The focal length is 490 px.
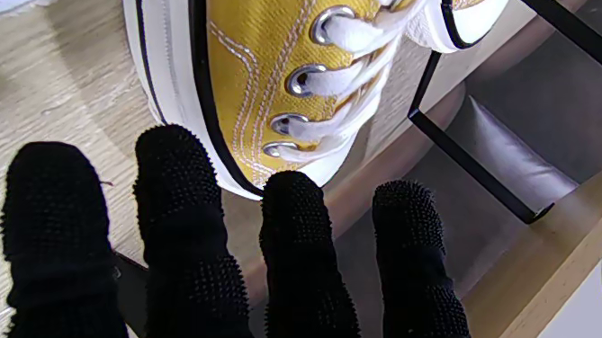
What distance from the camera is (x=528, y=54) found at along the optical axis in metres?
0.56

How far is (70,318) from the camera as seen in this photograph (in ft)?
0.28

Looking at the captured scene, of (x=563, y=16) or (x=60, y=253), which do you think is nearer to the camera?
(x=60, y=253)

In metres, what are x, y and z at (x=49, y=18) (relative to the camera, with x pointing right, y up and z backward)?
(-0.062, 0.037, -0.123)

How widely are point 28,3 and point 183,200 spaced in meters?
0.06

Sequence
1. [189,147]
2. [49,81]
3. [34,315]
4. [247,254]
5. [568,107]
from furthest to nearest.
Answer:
[568,107] > [247,254] > [49,81] > [189,147] > [34,315]

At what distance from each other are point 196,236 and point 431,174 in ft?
1.43

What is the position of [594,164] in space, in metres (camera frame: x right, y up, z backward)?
(0.298, 0.005, -0.498)

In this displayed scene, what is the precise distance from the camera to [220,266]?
0.321 feet

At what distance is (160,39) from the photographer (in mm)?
123

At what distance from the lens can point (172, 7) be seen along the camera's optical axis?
0.11 metres

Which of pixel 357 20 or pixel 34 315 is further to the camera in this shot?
pixel 357 20

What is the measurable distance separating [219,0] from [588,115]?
0.53 m

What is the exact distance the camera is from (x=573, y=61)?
21.91 inches

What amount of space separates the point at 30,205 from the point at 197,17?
0.05 metres

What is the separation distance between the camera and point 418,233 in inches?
5.05

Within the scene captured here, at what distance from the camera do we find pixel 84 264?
90 millimetres

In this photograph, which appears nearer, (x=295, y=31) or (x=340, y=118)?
(x=295, y=31)

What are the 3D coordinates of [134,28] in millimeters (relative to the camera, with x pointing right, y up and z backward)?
(-44, 37, -133)

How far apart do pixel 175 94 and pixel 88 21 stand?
29 millimetres

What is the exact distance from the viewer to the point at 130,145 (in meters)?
0.18

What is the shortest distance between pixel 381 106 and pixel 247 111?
263 mm

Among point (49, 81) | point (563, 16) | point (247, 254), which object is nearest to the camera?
point (49, 81)
